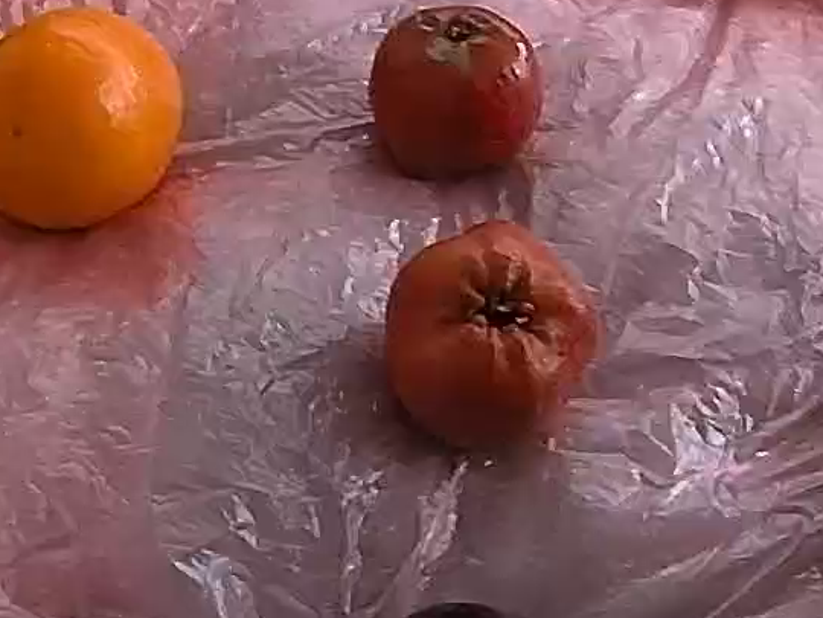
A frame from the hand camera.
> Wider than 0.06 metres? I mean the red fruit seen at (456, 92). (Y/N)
N
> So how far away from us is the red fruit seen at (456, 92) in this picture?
Close to 15.5 centimetres.
